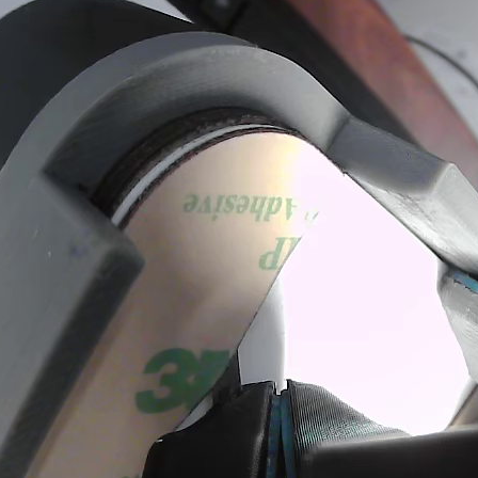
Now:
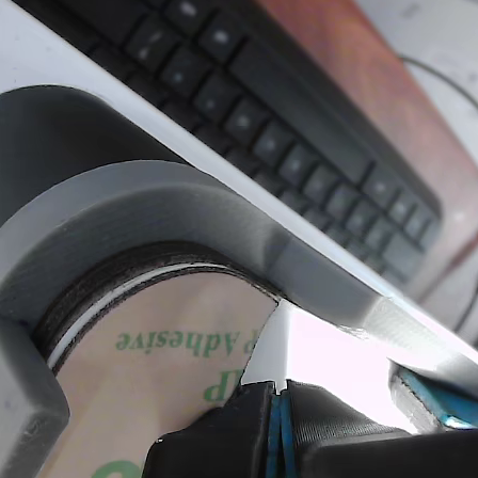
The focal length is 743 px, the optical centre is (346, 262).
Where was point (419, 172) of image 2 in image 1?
[417, 139]
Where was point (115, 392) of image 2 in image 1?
[179, 262]
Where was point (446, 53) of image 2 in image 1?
[434, 31]
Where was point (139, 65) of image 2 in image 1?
hidden
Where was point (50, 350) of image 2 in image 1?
[114, 209]
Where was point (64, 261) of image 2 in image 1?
[130, 119]
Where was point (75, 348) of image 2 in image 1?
[141, 206]
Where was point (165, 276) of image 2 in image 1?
[237, 133]
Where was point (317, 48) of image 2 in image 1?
[315, 14]
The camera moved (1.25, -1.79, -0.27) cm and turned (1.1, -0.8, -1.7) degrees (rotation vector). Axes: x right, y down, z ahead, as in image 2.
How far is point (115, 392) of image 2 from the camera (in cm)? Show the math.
Same point in image 1: (179, 262)
Lens distortion: too large to triangulate
Depth by eye ~ 10.3 cm
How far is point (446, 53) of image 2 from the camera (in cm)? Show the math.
Same point in image 1: (434, 31)
Lens distortion: too large to triangulate
Depth by eye ~ 200.9 cm
